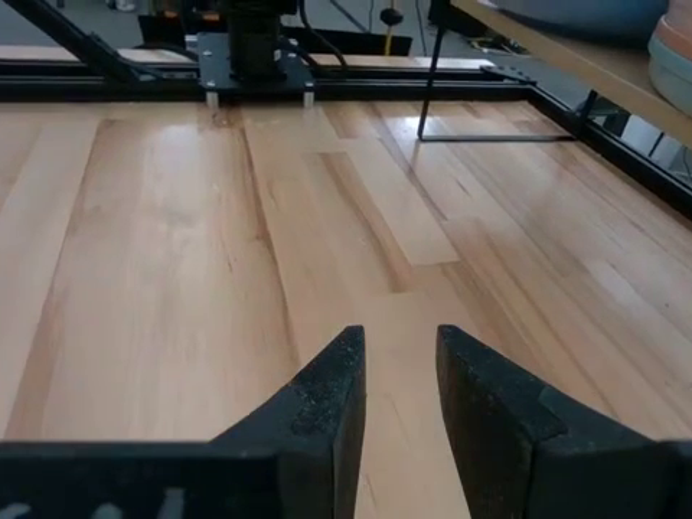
(1) Are the camera and the spot at (356,413) separated by more than 0.05 metres?
[A] Yes [B] No
Solution: A
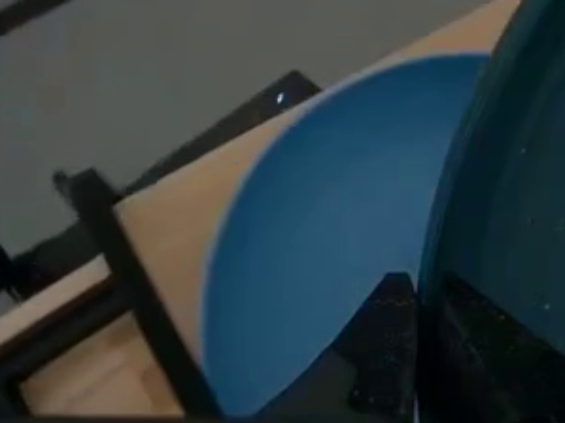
(2) Are the camera and the spot at (59,74) separated by more than 0.93 metres?
[A] No [B] Yes
Solution: B
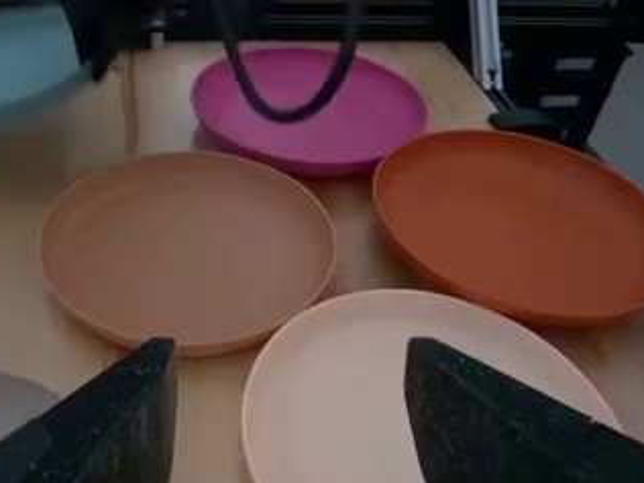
(3) Are the camera and the spot at (612,333) separated by more than 0.2 metres?
[A] No [B] Yes
Solution: B
